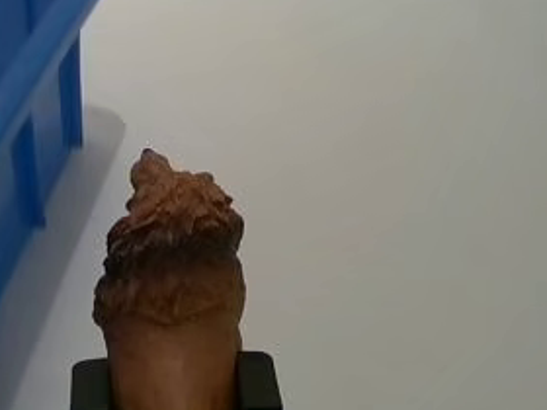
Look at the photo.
Tell me how far into the scene the brown doll at [172, 284] sits, measured from the camera. Measure in centimeters.
Answer:
16.3 cm.
From this vantage point, how far off is the surface at [104, 215], in centimeters?
Answer:
27.2 cm.
camera to the surface at [45, 248] distance pls
Measure in centimeters.
Answer:
25.5 cm.
Is the surface at [229, 276] or is the surface at [192, 116] the farther one from the camera?
Answer:
The surface at [192, 116].
what depth is the surface at [432, 122] at
Measure in centimeters.
Answer:
33.8 cm.
